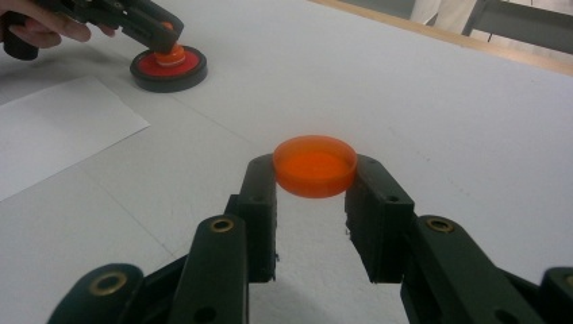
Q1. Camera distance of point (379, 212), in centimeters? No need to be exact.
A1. 7 cm

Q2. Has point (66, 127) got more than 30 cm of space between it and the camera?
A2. No

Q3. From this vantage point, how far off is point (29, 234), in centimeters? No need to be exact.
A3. 16 cm

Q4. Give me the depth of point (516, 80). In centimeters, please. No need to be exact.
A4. 30 cm

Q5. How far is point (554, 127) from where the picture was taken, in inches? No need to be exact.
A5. 10 in

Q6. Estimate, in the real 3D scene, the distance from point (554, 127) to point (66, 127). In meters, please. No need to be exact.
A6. 0.39 m

